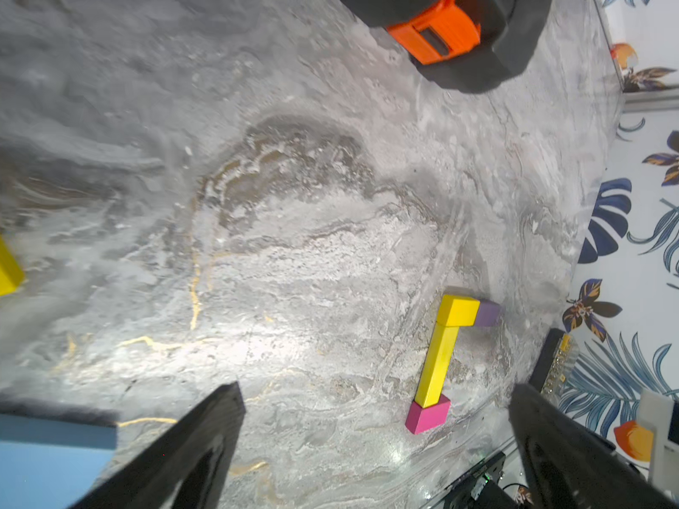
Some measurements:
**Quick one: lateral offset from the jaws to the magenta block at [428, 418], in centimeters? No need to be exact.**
Should be 6 centimeters right.

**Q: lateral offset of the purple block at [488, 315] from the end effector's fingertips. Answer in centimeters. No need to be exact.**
Maybe 14 centimeters right.

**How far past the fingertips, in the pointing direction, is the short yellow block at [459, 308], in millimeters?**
That'd be 189 millimeters.

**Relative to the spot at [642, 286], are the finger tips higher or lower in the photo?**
In the photo, the finger tips appear lower than the spot at [642, 286].

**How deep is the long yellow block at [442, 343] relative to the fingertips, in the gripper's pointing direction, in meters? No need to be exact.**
Looks like 0.17 meters.

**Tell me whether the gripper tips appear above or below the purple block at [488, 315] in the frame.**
The gripper tips appear below the purple block at [488, 315] in the frame.

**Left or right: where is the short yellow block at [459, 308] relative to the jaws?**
Confirmed: right.

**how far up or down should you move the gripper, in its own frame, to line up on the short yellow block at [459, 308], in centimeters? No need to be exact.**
Move 12 centimeters down.

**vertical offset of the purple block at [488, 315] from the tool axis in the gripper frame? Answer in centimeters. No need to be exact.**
It's 16 centimeters down in the gripper's frame.

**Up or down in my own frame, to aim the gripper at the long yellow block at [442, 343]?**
It's down.

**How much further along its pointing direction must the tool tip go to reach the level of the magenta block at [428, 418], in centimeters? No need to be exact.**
14 centimeters along the approach axis.

